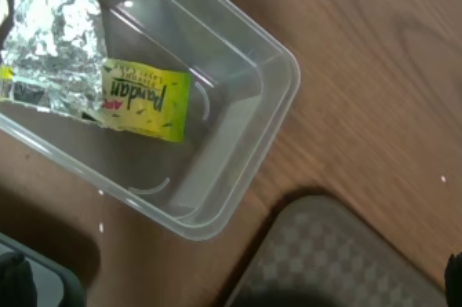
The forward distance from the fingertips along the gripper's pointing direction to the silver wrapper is 9 in.
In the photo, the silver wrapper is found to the left of the gripper.
